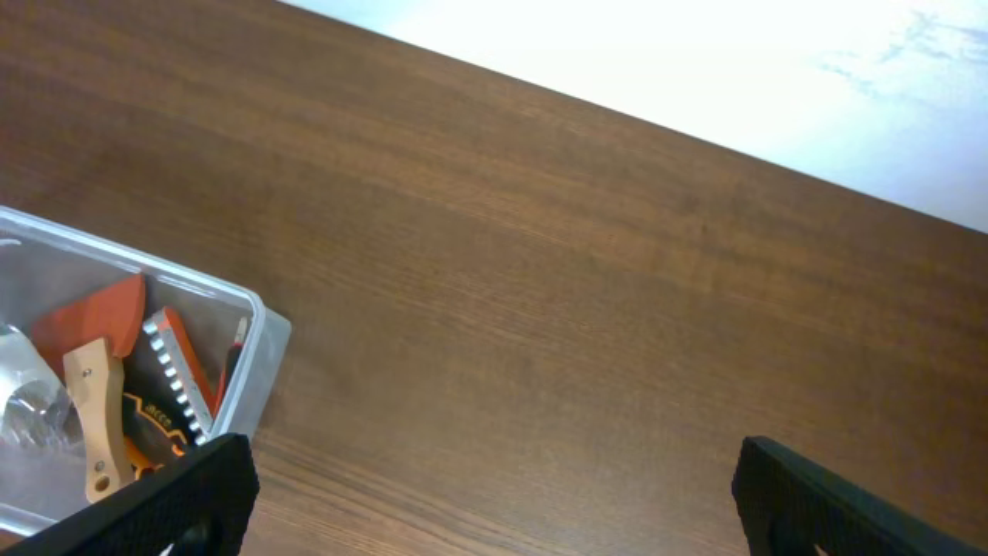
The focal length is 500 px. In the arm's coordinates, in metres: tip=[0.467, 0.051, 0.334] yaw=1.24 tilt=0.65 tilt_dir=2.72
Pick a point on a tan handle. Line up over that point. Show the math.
Tan handle: at (94, 369)
Where the gripper would land: (462, 402)
Error right in the picture ≈ -0.287 m
Error up in the picture ≈ 0.023 m
Picture right, in the arm's axes = (cos(yaw), sin(yaw)) = (cos(1.24), sin(1.24)) = (0.325, 0.946)
Picture up, in the arm's axes = (-sin(yaw), cos(yaw)) = (-0.946, 0.325)
Move = error right × picture right + error up × picture up = -0.287 × (0.325, 0.946) + 0.023 × (-0.946, 0.325) = (-0.115, -0.264) m
New position = tip + move = (0.467, 0.051) + (-0.115, -0.264) = (0.352, -0.213) m
Length of the move = √((-0.115)² + (-0.264)²) = 0.288 m
Lined up already (within 0.02 m)? 0.288 ≥ 0.02, so no
